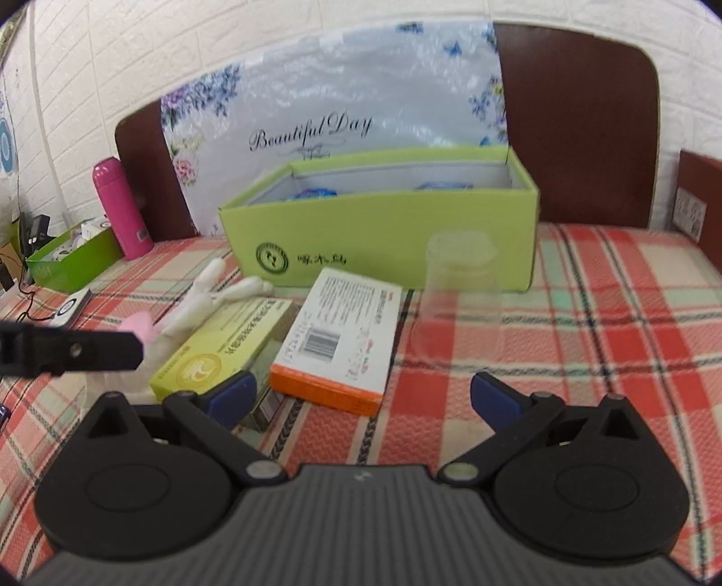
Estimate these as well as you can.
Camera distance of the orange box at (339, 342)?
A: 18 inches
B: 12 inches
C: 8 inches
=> C
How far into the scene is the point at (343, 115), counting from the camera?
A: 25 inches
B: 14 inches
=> B
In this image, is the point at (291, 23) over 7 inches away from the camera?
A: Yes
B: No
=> A
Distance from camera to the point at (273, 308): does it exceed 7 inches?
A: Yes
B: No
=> A
